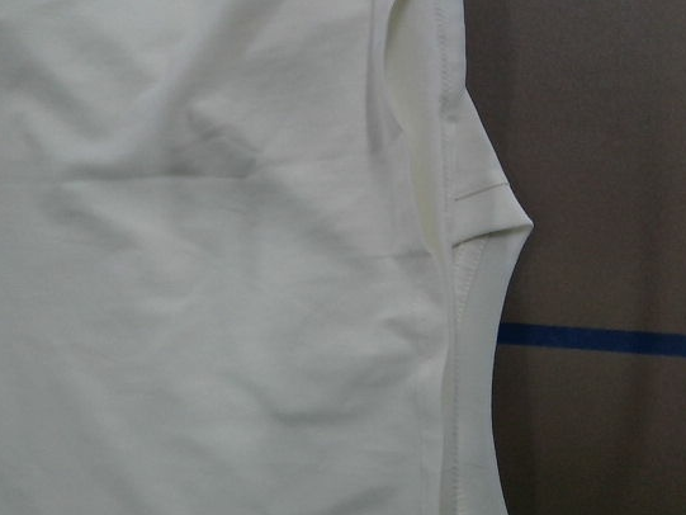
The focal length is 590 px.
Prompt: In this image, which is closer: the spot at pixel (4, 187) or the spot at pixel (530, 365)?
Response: The spot at pixel (530, 365)

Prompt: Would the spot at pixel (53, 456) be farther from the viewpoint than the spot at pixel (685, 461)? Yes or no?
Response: Yes

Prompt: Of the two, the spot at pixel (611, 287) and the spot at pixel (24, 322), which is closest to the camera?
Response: The spot at pixel (611, 287)

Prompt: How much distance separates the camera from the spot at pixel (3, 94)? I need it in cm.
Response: 33.3 centimeters

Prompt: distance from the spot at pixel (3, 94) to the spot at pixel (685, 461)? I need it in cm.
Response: 39.4 centimeters

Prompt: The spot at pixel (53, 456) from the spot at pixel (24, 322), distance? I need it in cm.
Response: 7.2 centimeters

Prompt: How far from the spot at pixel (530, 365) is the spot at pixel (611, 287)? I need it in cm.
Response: 5.1 centimeters

